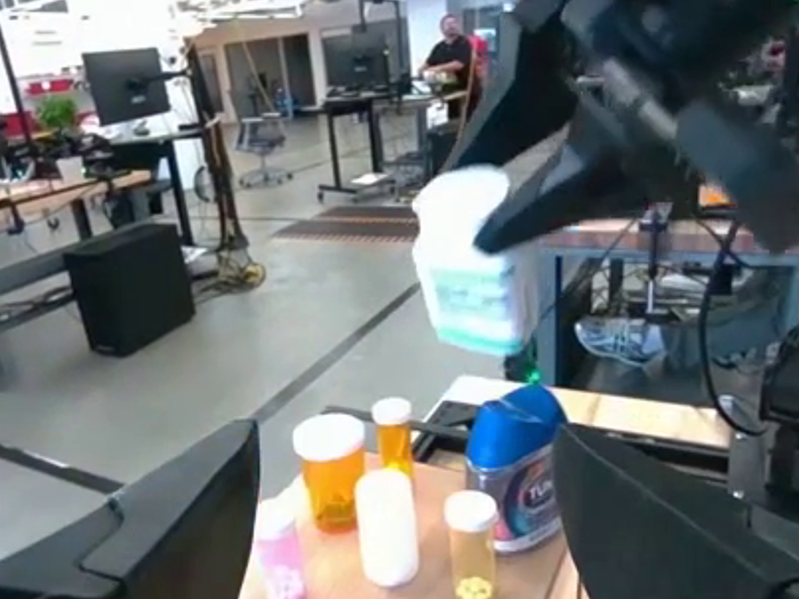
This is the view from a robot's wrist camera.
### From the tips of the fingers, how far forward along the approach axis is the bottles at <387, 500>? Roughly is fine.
~21 centimetres

